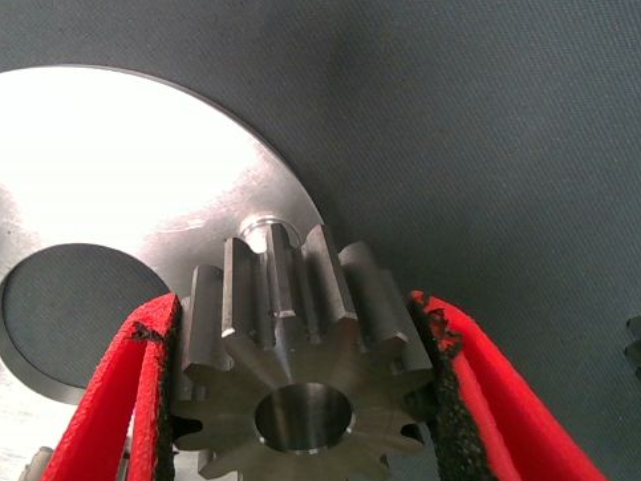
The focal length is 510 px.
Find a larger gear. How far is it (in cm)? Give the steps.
Location: (303, 356)
Edges: (180, 357), (430, 365)
Apparent size = √((430 − 180)² + (365 − 357)²) = 250 px
True size ≈ 3.7 cm
Distance from the camera = focal length × true size ÷ apparent size = 510 × 3.7 ÷ 250 = 7.5 cm
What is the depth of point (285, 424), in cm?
8.3
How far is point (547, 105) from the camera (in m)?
0.14
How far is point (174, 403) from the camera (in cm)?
7.5
